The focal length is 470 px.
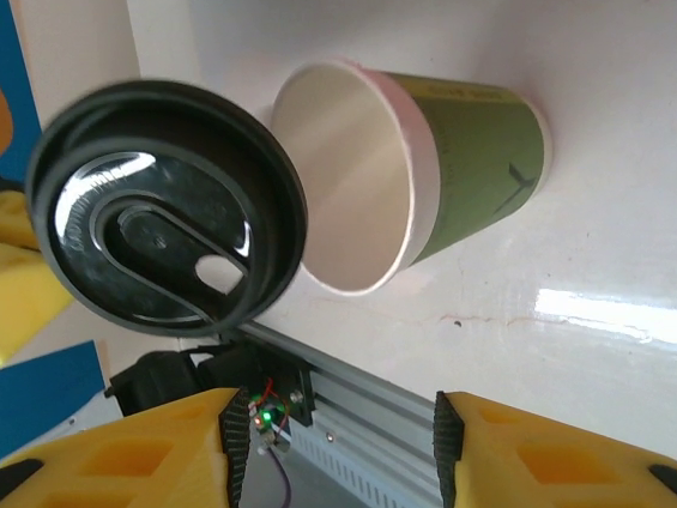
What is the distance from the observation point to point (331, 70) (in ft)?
0.55

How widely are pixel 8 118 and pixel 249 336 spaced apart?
0.45m

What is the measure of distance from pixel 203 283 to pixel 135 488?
94 millimetres

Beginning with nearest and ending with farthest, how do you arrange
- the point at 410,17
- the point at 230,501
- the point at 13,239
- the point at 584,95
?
the point at 230,501, the point at 13,239, the point at 584,95, the point at 410,17

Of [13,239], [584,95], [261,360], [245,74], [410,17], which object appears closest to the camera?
[13,239]

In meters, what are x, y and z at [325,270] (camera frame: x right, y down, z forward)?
(-0.006, 0.007, 0.198)

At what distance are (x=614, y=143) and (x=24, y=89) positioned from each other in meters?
0.72

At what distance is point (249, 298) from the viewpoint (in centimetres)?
14.6

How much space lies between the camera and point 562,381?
0.24 m

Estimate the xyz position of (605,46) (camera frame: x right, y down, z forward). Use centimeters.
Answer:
(10.8, -8.4, 18.8)

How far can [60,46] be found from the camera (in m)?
0.65

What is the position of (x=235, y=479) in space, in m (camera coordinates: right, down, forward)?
(-0.019, 0.042, 0.087)

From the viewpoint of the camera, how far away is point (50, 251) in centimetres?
13.7

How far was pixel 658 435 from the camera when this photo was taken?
8.24 inches

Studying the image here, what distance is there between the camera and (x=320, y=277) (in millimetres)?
195

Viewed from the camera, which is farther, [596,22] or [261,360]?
[261,360]

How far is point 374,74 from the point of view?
0.15m

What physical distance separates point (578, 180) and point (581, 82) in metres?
0.04

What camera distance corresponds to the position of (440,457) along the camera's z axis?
0.09 metres

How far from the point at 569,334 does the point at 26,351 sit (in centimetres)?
70.7

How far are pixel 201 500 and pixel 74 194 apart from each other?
3.80 inches

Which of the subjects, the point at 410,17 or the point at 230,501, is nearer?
the point at 230,501

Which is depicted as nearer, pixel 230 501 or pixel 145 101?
pixel 230 501
